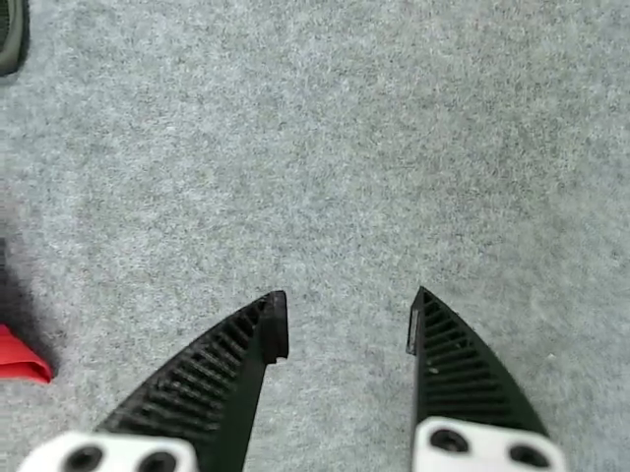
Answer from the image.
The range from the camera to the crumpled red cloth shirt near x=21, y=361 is 23.3 cm.
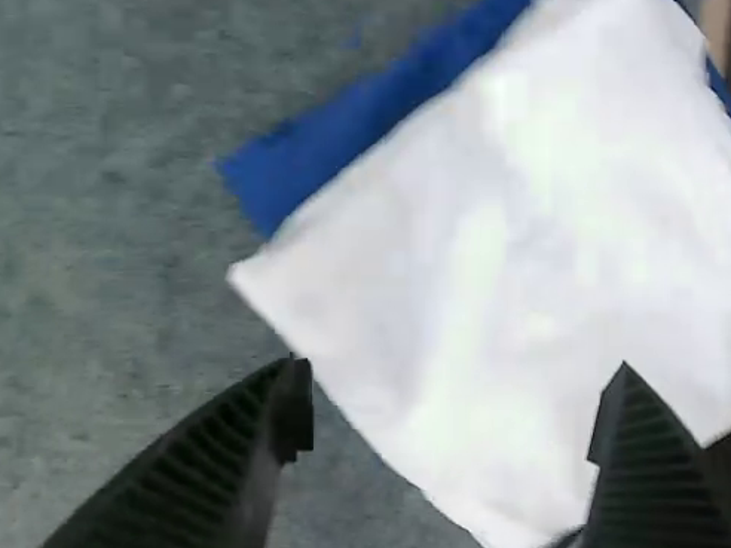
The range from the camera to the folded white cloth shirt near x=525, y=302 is 24.8 cm.
